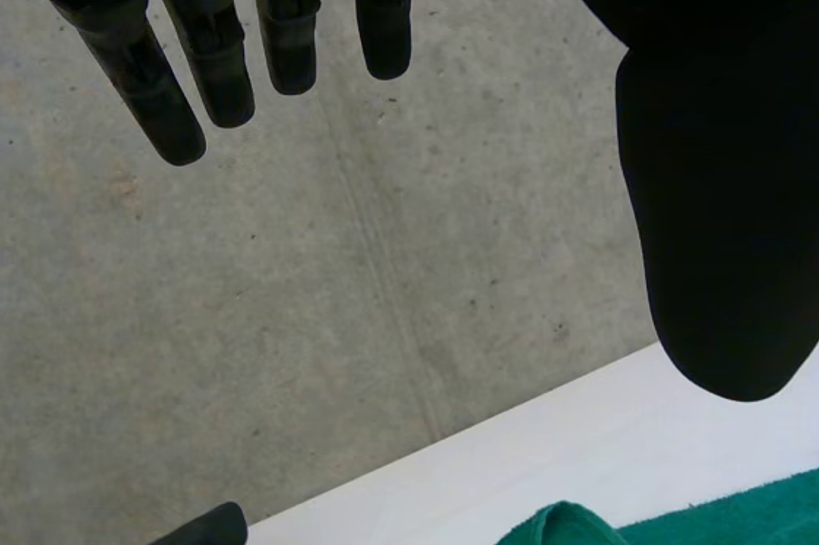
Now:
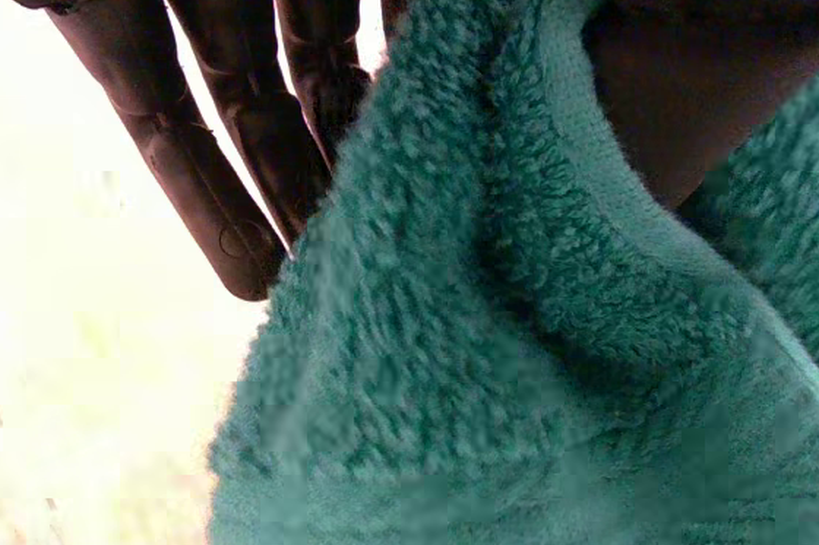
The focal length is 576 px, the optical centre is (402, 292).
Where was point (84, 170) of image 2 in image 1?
out of view
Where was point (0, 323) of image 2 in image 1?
out of view
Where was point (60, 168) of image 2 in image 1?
out of view
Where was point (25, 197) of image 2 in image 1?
out of view
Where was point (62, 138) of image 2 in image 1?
out of view
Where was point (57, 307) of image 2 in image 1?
out of view
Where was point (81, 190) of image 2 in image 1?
out of view
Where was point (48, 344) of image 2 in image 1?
out of view
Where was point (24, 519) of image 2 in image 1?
out of view
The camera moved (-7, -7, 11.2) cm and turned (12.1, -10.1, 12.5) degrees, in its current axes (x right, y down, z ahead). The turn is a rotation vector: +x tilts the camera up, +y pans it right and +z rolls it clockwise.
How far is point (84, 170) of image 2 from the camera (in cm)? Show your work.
Match in image 1: out of view, so can't triangulate
Estimated depth ≈ 55.2 cm
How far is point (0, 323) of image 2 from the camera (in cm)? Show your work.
Match in image 1: out of view, so can't triangulate
Estimated depth ≈ 51.8 cm
